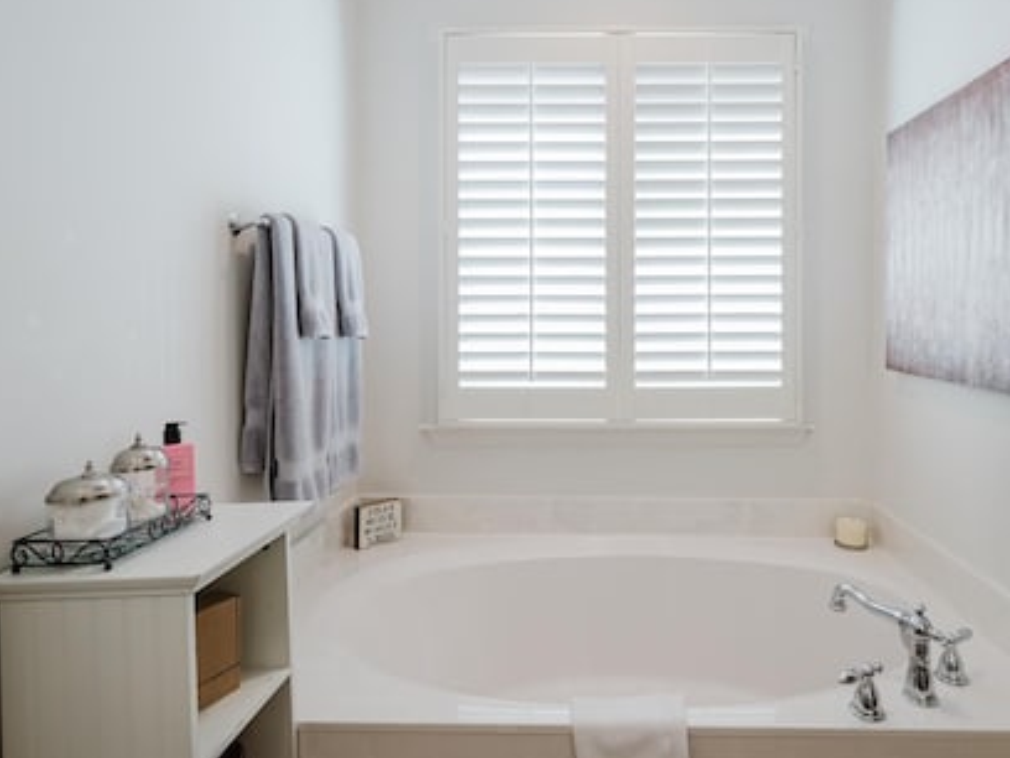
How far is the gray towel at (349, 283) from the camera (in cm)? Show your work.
Opposite edges: (342, 229), (355, 338)
True size ≈ 30.1 cm
Size in the image = √((355 − 342)² + (338 − 229)²) = 110 px
Focal length ≈ 750 px
Distance = focal length × true size ÷ size in the image = 750 × 30.1 ÷ 110 = 205.2 cm
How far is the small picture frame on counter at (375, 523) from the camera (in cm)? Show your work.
Opposite edges: (371, 498), (371, 547)
True size ≈ 15.8 cm
Size in the image = 547 − 498 = 49 px
Distance = focal length × true size ÷ size in the image = 750 × 15.8 ÷ 49 = 241.8 cm
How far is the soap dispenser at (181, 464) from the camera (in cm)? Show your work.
Opposite edges: (173, 421), (186, 499)
True size ≈ 13.6 cm
Size in the image = √((186 − 173)² + (499 − 421)²) = 79 px
Distance = focal length × true size ÷ size in the image = 750 × 13.6 ÷ 79 = 129.1 cm
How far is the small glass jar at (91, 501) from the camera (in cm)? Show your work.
Opposite edges: (45, 501), (128, 501)
True size ≈ 11.2 cm
Size in the image = 128 − 45 = 83 px
Distance = focal length × true size ÷ size in the image = 750 × 11.2 ÷ 83 = 101.2 cm
